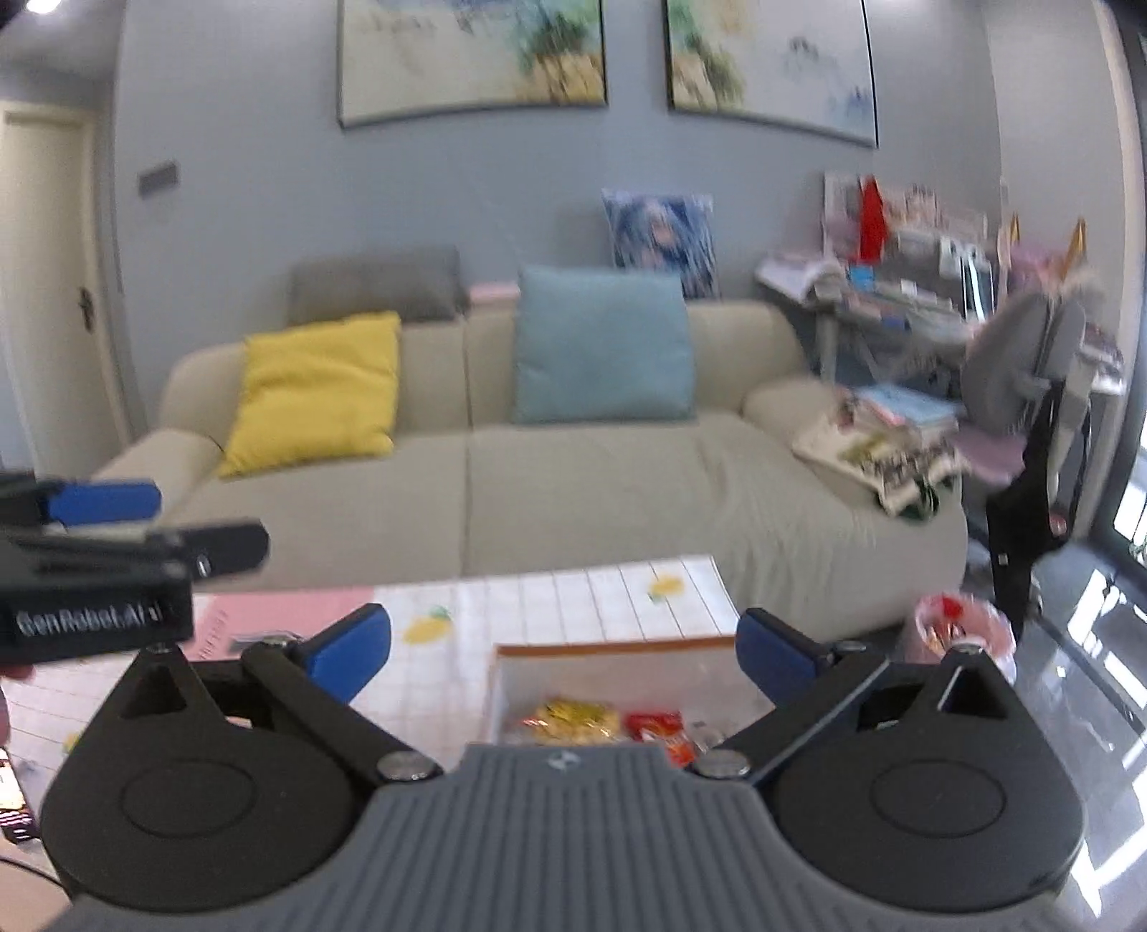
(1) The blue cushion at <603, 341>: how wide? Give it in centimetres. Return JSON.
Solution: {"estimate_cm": 44.2}
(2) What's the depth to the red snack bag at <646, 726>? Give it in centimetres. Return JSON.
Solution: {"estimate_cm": 50.7}
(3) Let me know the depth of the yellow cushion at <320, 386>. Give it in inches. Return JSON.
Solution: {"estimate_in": 46.8}
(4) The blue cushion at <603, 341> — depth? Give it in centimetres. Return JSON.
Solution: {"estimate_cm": 129.0}
